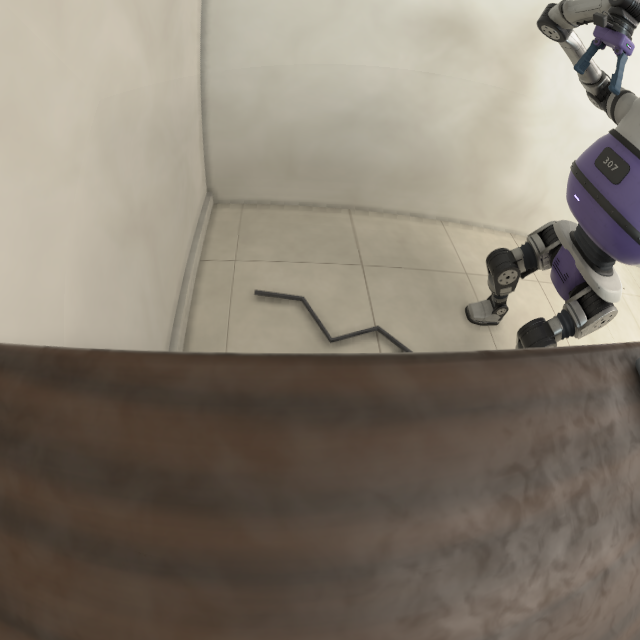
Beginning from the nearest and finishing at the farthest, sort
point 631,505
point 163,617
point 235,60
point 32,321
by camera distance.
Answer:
1. point 163,617
2. point 631,505
3. point 32,321
4. point 235,60

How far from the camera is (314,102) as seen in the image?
1.247 m

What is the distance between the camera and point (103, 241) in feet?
1.819

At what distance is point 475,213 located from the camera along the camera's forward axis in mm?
1844

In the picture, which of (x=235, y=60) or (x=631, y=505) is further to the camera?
(x=235, y=60)

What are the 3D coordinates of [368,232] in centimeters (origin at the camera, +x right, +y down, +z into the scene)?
(26.1, -47.0, 169.5)

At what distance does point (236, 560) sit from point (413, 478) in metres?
0.132

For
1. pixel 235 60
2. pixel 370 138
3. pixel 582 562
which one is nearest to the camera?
pixel 582 562

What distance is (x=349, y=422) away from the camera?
0.737ft

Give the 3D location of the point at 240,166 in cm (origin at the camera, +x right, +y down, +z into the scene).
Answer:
(-40.3, -77.9, 149.5)

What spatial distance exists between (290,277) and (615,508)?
1367 mm

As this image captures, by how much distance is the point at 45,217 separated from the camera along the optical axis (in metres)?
0.348

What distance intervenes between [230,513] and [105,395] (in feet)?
0.415

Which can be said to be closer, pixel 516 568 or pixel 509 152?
pixel 516 568

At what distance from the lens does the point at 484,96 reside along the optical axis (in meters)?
1.194

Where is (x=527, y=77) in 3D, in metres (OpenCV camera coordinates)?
(1.032, -1.206, 1.066)

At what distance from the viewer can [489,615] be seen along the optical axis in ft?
0.474

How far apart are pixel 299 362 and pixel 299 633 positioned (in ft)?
0.647

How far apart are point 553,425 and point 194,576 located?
31.9cm

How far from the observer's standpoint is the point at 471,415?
0.239 meters

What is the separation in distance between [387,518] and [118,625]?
200mm

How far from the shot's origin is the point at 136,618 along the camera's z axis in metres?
0.120

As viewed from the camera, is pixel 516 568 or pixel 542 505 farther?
pixel 542 505
